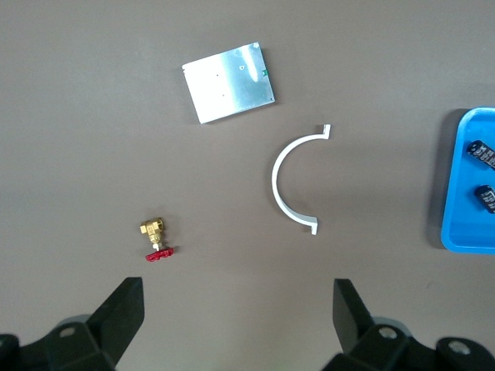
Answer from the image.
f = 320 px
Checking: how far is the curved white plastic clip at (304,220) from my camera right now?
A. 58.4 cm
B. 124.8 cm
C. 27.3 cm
A.
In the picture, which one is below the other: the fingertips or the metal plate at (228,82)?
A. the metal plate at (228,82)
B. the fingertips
B.
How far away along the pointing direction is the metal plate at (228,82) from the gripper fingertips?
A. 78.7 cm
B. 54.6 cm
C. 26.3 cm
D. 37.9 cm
D.
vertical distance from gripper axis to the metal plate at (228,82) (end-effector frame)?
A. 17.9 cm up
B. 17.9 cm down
A.
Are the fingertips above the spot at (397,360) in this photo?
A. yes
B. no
A.
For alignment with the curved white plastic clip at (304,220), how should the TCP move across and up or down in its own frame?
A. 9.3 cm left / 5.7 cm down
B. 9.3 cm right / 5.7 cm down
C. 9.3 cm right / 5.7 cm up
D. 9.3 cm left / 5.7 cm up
B.
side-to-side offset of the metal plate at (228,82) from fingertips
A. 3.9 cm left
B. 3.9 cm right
A.
